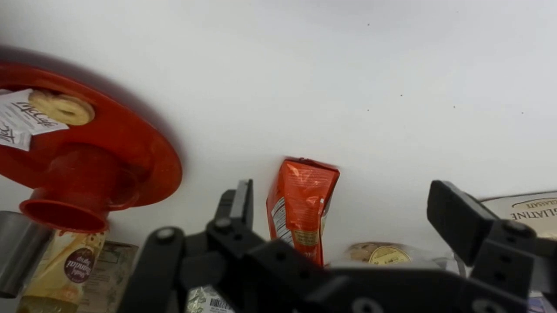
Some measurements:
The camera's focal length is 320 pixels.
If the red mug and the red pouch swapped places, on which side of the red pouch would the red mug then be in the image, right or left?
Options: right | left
right
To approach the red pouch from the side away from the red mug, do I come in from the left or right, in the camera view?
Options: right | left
right
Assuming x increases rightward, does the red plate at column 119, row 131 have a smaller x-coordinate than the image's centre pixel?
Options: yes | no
yes
